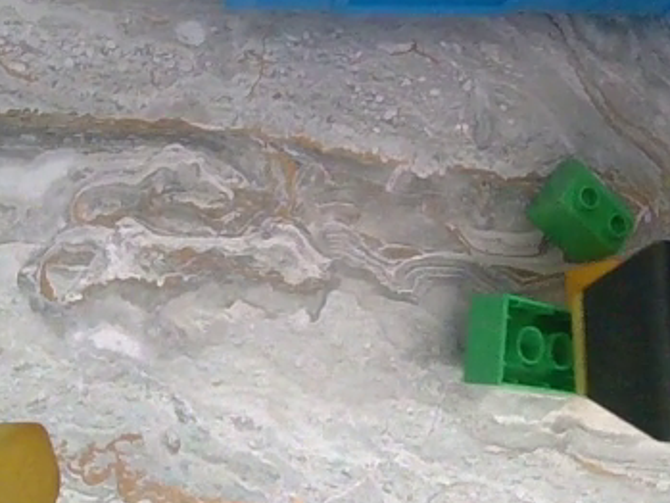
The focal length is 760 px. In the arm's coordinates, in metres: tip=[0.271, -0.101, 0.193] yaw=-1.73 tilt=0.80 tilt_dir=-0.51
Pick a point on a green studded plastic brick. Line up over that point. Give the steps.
Green studded plastic brick: pixel (578, 212)
Where the gripper would land: (224, 426)
Gap right in the picture: about 0.126 m
Gap up in the picture: about 0.079 m
Picture right, in the arm's axes = (cos(yaw), sin(yaw)) = (cos(-1.73), sin(-1.73)) = (-0.159, -0.987)
Picture up, in the arm's axes = (-sin(yaw), cos(yaw)) = (0.987, -0.159)
Move = gap right * picture right + gap up * picture up = 0.126 * (-0.159, -0.987) + 0.079 * (0.987, -0.159) = (0.058, -0.137) m
New position = tip + move = (0.271, -0.101) + (0.058, -0.137) = (0.329, -0.238) m
Distance to move = sqrt(0.058^2 + (-0.137)^2) = 0.149 m
Lined up before the move (within 0.02 m)? 0.149 >= 0.02, so no
